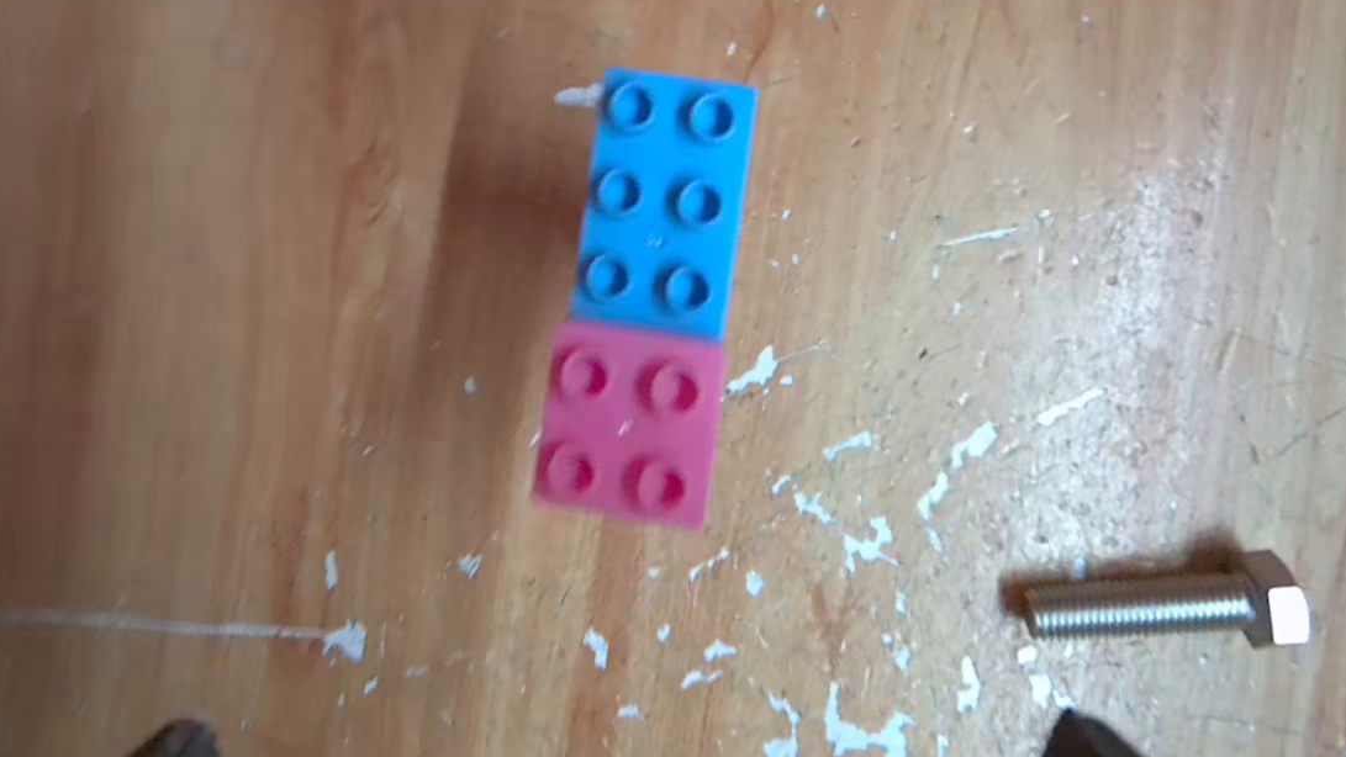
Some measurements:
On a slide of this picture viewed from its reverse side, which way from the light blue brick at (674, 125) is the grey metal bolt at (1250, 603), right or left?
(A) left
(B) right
(A)
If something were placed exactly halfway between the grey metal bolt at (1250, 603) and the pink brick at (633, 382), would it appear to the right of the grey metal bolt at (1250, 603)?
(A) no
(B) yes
(A)
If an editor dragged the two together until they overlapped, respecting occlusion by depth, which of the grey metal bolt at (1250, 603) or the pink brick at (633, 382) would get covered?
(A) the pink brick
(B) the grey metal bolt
(B)
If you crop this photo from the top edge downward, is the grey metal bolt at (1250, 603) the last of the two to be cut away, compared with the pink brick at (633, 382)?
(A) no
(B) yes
(B)
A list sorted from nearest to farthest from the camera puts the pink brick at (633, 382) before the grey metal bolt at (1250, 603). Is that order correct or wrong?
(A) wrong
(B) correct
(B)
